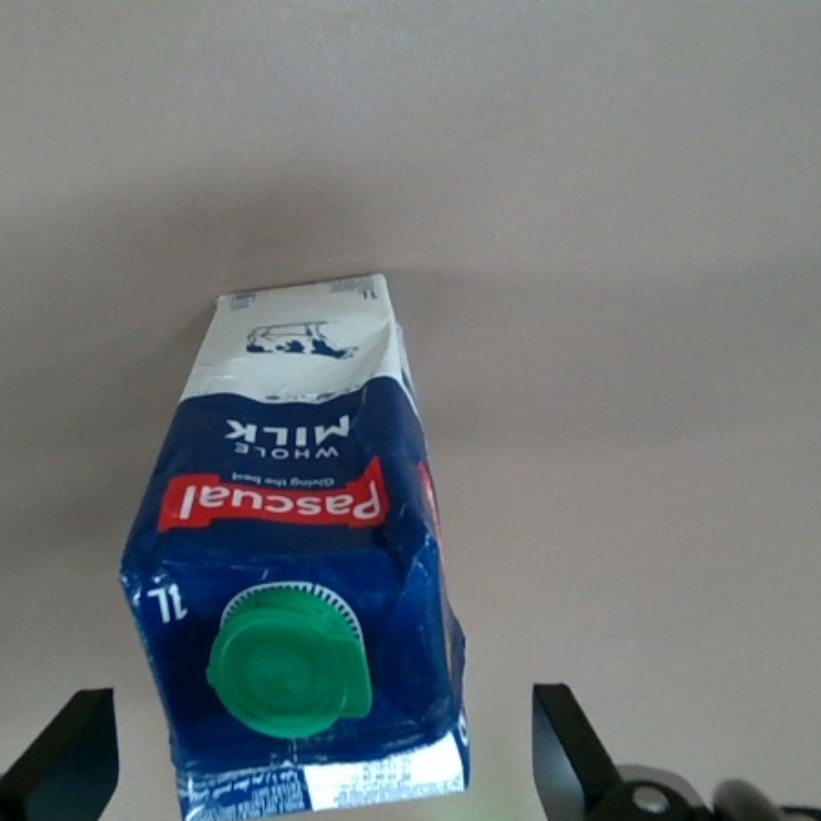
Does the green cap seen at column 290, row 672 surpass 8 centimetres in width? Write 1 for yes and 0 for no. 0
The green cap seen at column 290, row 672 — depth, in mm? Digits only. 146
